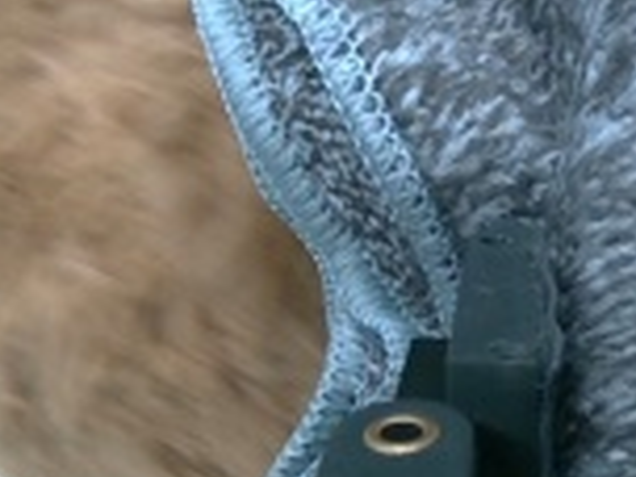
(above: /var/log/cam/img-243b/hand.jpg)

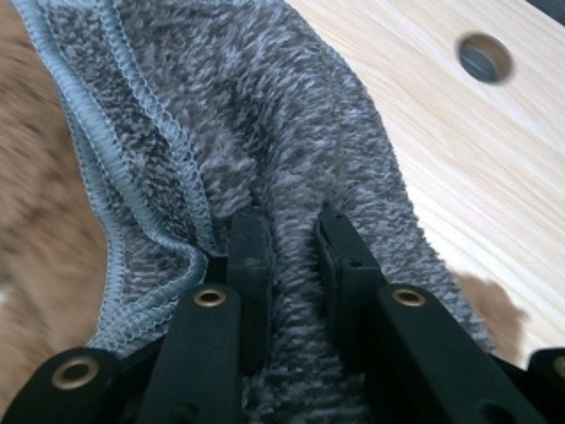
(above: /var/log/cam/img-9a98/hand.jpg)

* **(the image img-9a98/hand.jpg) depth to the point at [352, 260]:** 8 centimeters
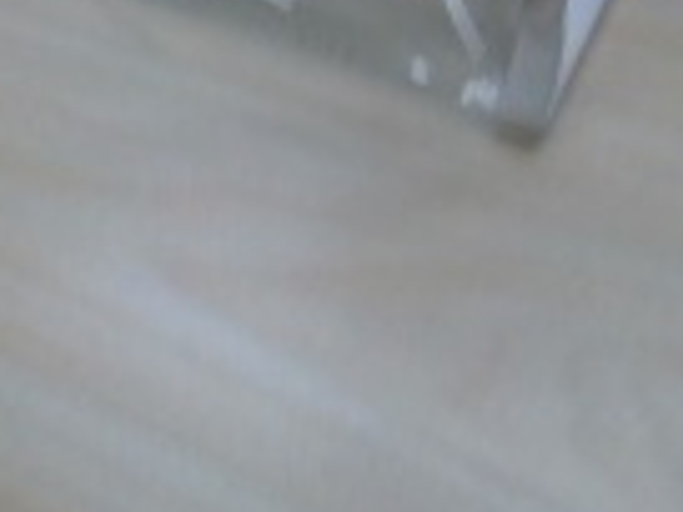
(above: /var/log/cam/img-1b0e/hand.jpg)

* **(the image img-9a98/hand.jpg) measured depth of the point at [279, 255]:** 10 centimeters
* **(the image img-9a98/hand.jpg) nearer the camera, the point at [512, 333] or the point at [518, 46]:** the point at [512, 333]
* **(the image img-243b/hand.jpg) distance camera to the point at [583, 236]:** 9 centimeters
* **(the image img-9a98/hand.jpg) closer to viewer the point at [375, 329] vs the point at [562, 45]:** the point at [375, 329]
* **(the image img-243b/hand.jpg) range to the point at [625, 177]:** 9 centimeters
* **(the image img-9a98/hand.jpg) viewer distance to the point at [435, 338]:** 7 centimeters
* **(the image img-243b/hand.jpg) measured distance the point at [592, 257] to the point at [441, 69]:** 3 centimeters
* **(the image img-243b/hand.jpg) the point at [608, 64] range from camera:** 9 centimeters
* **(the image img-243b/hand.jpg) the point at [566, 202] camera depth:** 9 centimeters
